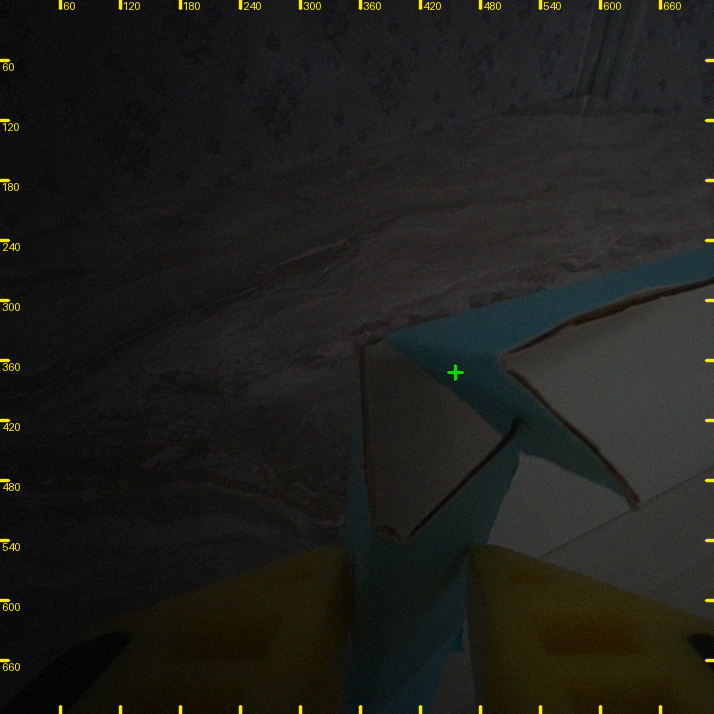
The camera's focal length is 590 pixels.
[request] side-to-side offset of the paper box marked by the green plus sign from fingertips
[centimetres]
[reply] Roughly 0.6 cm to the right.
